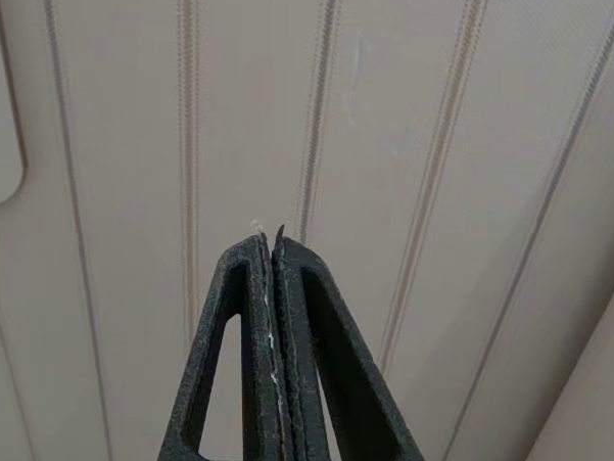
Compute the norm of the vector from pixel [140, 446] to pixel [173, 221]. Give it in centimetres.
About 42.5 cm.
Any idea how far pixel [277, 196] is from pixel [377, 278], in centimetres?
About 16.7 cm.
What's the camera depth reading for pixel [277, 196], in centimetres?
About 71.9 cm.
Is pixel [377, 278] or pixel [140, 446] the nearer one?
Pixel [377, 278].
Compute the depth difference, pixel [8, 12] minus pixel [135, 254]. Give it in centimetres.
About -17.1 cm.
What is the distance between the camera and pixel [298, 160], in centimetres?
About 69.6 cm.
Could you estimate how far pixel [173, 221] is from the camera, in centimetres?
About 72.6 cm.
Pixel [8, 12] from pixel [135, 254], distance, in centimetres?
About 28.8 cm.
